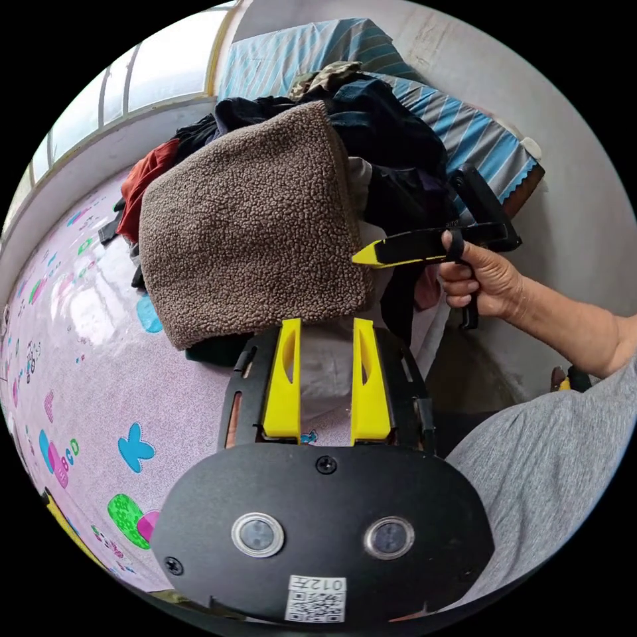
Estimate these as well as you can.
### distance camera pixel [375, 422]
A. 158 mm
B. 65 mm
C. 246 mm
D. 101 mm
B. 65 mm

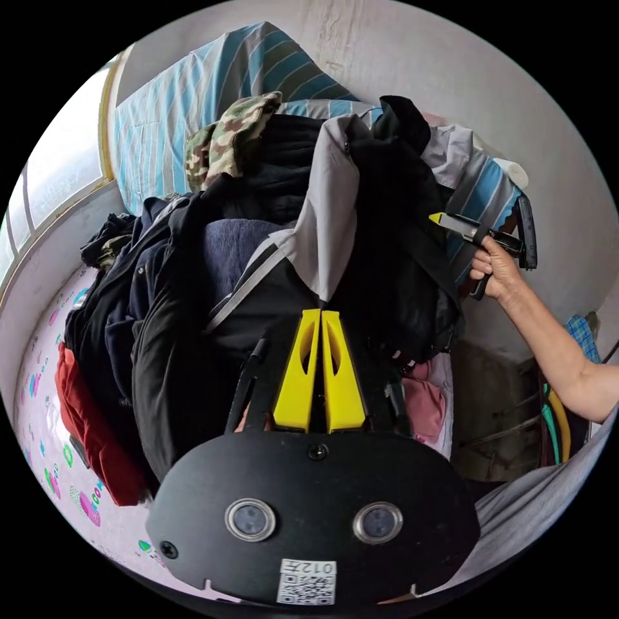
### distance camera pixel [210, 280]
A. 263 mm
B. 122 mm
A. 263 mm

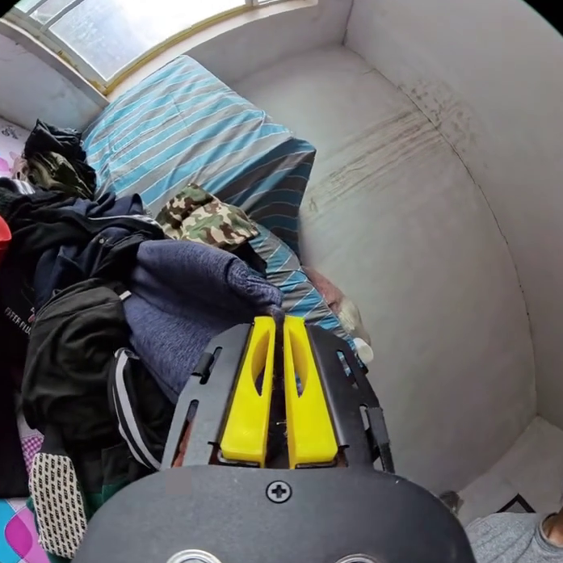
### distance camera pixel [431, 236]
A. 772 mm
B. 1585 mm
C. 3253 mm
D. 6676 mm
B. 1585 mm

